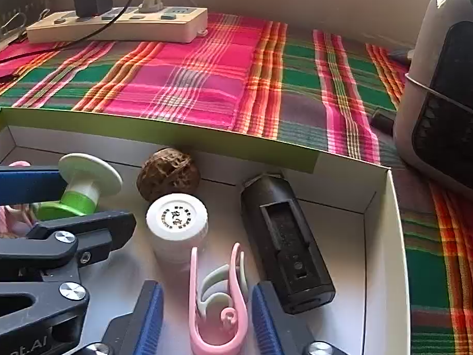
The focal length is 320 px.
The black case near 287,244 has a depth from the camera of 12.4 cm.
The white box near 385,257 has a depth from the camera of 12.0 cm.
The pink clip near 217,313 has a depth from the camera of 11.4 cm.
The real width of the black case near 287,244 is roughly 2.5 cm.
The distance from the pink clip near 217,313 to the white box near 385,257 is 7.6 cm.
